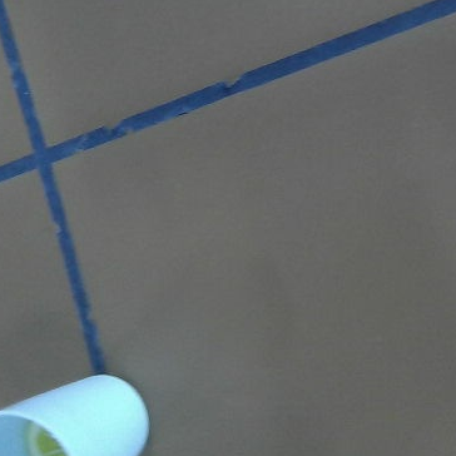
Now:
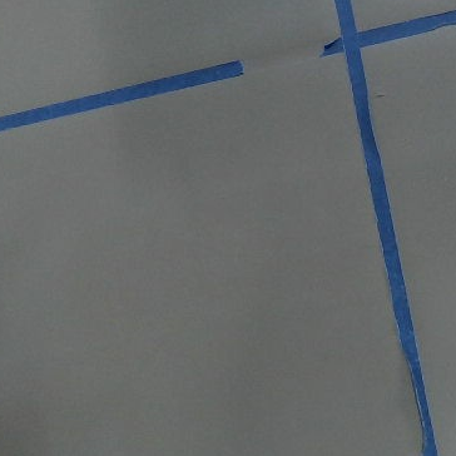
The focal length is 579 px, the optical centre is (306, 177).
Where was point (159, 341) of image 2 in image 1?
out of view
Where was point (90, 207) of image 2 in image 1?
[388, 163]
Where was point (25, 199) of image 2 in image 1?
[301, 165]
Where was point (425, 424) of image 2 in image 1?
out of view
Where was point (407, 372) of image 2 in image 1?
out of view
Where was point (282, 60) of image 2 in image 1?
out of view
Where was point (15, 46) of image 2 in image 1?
out of view
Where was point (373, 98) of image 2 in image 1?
out of view
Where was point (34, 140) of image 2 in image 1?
[302, 92]
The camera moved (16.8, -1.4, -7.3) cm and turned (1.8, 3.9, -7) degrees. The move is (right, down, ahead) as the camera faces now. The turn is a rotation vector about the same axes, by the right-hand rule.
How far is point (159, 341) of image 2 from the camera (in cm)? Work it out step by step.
Same point in image 1: out of view, so can't triangulate
Depth ≈ 37.8 cm
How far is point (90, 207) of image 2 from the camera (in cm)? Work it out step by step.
Same point in image 1: (388, 163)
Lens distortion: small
Corrected for the turn = (388, 163) rotated by (-1.8, -3.9, 7) degrees = (348, 189)
Disparity in x = 348 − 90 = 258 px
Pixels from centre = 348 − 306 = 42 px
Depth = (focal length × move right − pixels from centre × move ahead) / disparity = (579 × 16.8 − 42 × (-7.3)) / 258 = (9727.2 − (-306.6)) / 258 = 10033.8 / 258 = 38.9 cm
